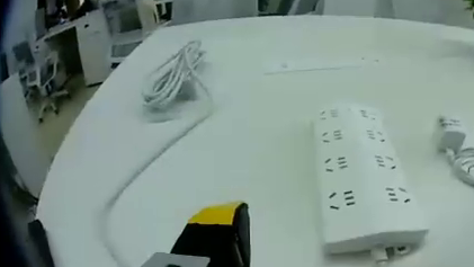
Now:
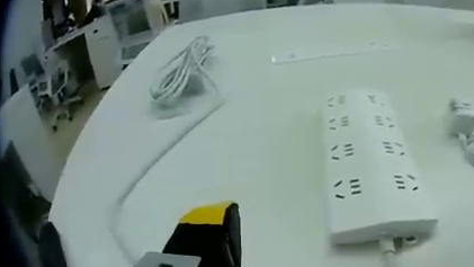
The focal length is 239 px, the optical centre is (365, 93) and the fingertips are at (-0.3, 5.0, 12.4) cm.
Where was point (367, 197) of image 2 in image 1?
[360, 208]
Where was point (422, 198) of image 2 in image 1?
[413, 210]
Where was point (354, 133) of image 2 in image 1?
[346, 146]
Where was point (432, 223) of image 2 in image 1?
[423, 234]
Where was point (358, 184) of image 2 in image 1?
[352, 195]
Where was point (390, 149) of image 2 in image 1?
[381, 162]
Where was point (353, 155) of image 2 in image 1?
[346, 167]
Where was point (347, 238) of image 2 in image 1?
[340, 247]
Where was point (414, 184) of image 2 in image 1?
[406, 196]
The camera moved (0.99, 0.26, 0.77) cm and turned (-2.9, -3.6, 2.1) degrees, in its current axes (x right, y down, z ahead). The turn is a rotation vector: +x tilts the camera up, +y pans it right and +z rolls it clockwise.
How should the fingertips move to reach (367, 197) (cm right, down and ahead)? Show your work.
Match in image 1: (360, 208)
Lens distortion: noticeable, but triangulation still works here
Corrected for the turn = (360, 208) rotated by (2.9, 3.6, -2.1) degrees = (379, 193)
Parallax in x = 379 − 367 = 12 px
Pixels from centre = 379 − 365 = 14 px
Depth = (focal length × move right − pixels from centre × move ahead) / parallax = (239 × 0.99 − 14 × 0.77) / 12 = (236.61 − 10.78) / 12 = 225.83 / 12 = 18.8 cm
Right of the camera ≈ 0.2 cm
Down from the camera ≈ 8.8 cm
From the fingertips = (right, down, depth) − fingertips = (0.2, 8.8, 18.8) − (-0.3, 5.0, 12.4) = (0.5, 3.8, 6.4) cm
Would the fingertips close on that exact spot? no
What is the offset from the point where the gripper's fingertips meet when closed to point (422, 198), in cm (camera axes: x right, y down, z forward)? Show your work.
Match in image 1: (413, 210)
Lens distortion: noticeable, but triangulation still works here
Corrected for the turn = (413, 210) rotated by (2.9, 3.6, -2.1) degrees = (432, 195)
Parallax in x = 432 − 422 = 10 px
Pixels from centre = 432 − 365 = 67 px
Depth = (focal length × move right − pixels from centre × move ahead) / parallax = (239 × 0.99 − 67 × 0.77) / 10 = (236.61 − 51.59) / 10 = 185.02 / 10 = 18.5 cm
Right of the camera ≈ 4.9 cm
Down from the camera ≈ 8.9 cm
From the fingertips = (right, down, depth) − fingertips = (4.9, 8.9, 18.5) − (-0.3, 5.0, 12.4) = (5.2, 3.9, 6.1) cm
Would the fingertips close on that exact spot? no
